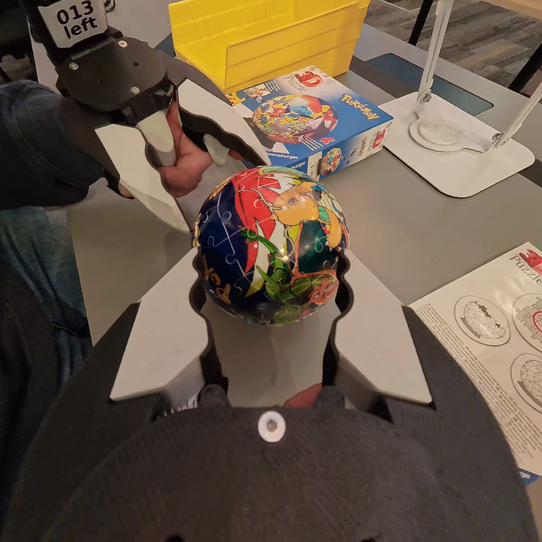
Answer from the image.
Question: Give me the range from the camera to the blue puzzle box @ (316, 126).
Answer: 30.8 cm or so.

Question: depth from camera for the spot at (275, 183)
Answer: Maybe 13.9 cm.

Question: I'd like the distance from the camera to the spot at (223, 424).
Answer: The camera is 5.0 cm from the spot at (223, 424).

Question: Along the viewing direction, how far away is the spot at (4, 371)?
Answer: Around 21.9 cm.

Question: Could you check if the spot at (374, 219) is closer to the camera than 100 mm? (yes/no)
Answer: No

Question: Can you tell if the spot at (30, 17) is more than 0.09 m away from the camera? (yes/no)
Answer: Yes

